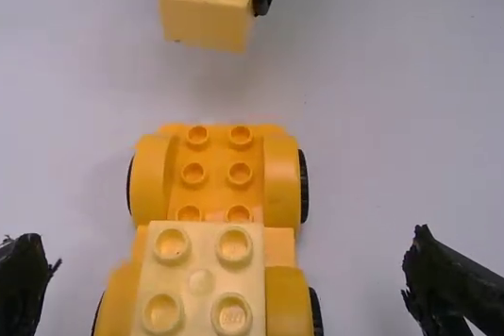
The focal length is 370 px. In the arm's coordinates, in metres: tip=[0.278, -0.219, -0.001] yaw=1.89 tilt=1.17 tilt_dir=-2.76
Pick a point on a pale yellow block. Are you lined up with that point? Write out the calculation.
Pale yellow block: pixel (200, 281)
Going straight down, the gripper lands at: (224, 258)
Gap right in the image ≈ -0.007 m
Gap up in the image ≈ -0.005 m
Image right, in the arm's axes = (cos(yaw), sin(yaw)) = (cos(1.89), sin(1.89)) = (-0.314, 0.949)
Image up, in the arm's axes = (-sin(yaw), cos(yaw)) = (-0.949, -0.314)
Move = gap right × image right + gap up × image up = -0.007 × (-0.314, 0.949) + (-0.005) × (-0.949, -0.314) = (0.007, -0.005) m
New position = tip + move = (0.278, -0.219) + (0.007, -0.005) = (0.285, -0.224) m
Length of the move = √(0.007² + (-0.005)²) = 0.009 m
Lined up (within 0.02 m)? 0.009 < 0.02, so yes
